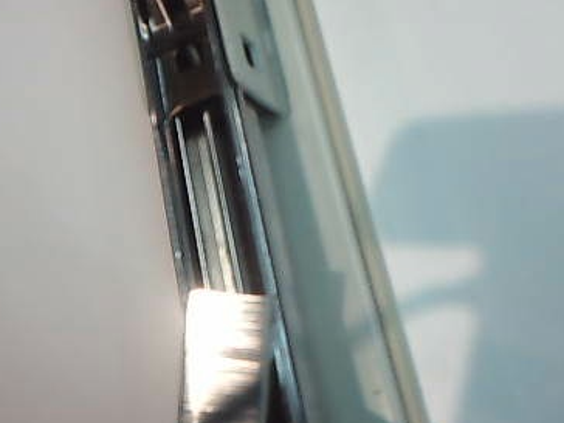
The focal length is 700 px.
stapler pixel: (298,135)
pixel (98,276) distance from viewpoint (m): 0.161
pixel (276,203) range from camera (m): 0.134
